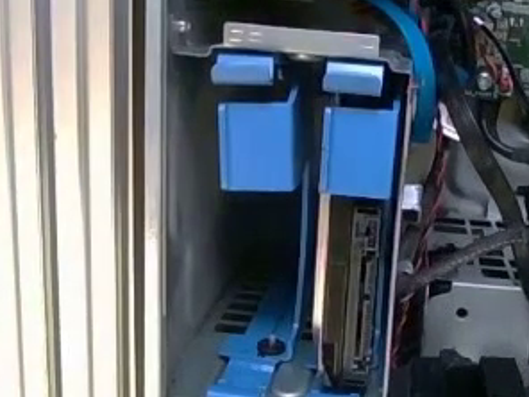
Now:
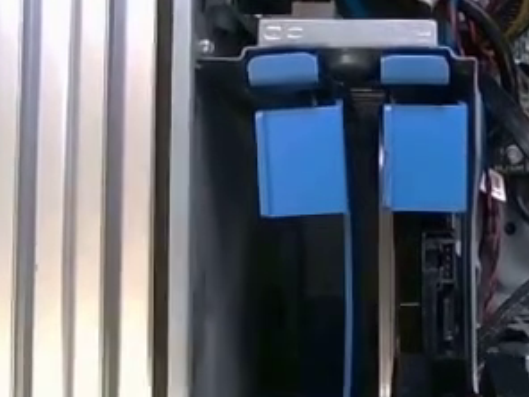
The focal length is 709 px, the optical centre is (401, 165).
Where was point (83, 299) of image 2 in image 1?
[96, 166]
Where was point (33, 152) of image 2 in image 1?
[47, 33]
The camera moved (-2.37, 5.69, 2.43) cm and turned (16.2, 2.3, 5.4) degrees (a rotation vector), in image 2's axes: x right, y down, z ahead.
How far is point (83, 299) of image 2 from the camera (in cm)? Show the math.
Match in image 1: (96, 166)
Lens distortion: small
With the camera's turn undone = (96, 166) rotated by (-16.2, -2.3, -5.4) degrees = (57, 407)
Parallax in y = 407 - 299 = 108 px
Pixels from centre = 407 - 165 = 242 px
Depth = (focal length * move down - pixels from centre * move ahead) / parallax = (709 * 5.69 - 242 * 2.43) / 108 = (4034.21 - 588.06) / 108 = 3446.15 / 108 = 31.9 cm
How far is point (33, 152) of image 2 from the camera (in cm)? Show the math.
Match in image 1: (47, 33)
Lens distortion: small
With the camera's turn undone = (47, 33) rotated by (-16.2, -2.3, -5.4) degrees = (11, 270)
Parallax in y = 270 - 152 = 118 px
Pixels from centre = 270 - 165 = 105 px
Depth = (focal length * move down - pixels from centre * move ahead) / parallax = (709 * 5.69 - 105 * 2.43) / 118 = (4034.21 - 255.15) / 118 = 3779.06 / 118 = 32.0 cm
